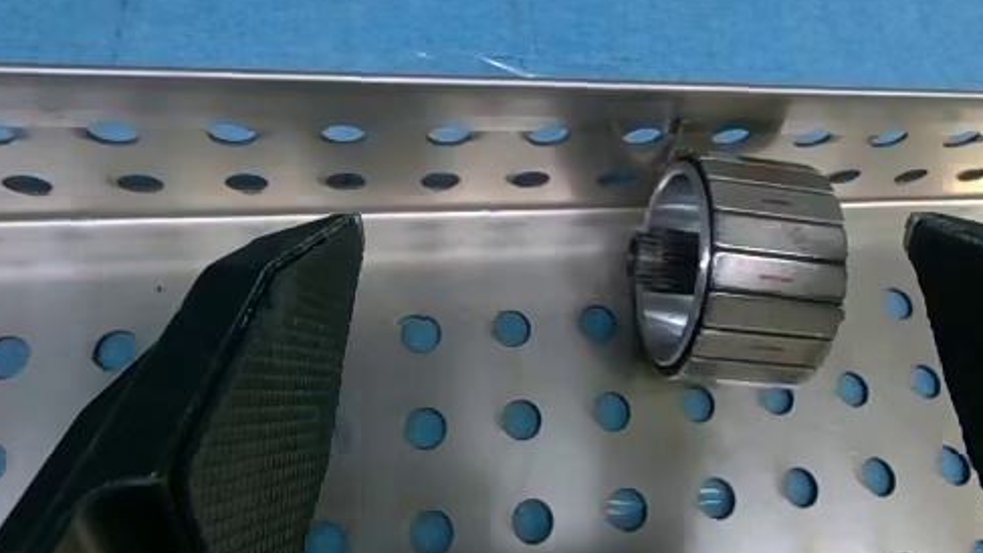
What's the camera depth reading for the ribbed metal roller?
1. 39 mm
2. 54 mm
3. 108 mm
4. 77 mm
3
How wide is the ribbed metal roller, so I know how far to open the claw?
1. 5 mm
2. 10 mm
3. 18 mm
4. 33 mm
4
